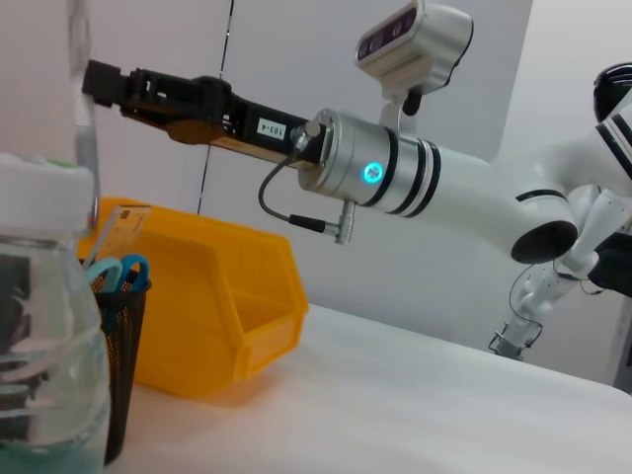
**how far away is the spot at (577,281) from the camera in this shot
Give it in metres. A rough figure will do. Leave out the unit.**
1.89

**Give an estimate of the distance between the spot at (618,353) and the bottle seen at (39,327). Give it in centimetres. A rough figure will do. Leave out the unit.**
213

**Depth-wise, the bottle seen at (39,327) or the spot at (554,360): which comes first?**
bottle seen at (39,327)

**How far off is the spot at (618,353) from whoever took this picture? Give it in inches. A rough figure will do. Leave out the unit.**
78

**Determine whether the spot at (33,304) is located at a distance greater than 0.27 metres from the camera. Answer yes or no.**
No.

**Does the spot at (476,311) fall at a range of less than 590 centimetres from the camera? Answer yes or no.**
Yes.

